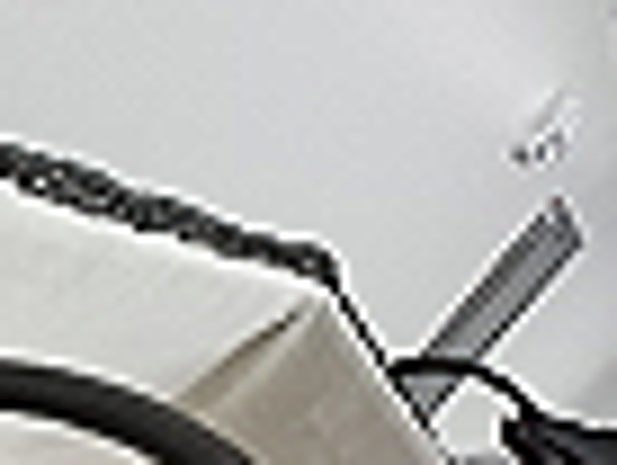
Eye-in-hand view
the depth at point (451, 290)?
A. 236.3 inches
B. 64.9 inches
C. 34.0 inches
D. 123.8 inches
B
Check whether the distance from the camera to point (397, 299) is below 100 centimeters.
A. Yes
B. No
B
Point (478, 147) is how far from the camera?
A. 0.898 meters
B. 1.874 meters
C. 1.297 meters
C
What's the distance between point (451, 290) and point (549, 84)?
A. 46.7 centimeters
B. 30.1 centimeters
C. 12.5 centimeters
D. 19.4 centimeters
A
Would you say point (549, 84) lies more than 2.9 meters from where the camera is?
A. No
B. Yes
A
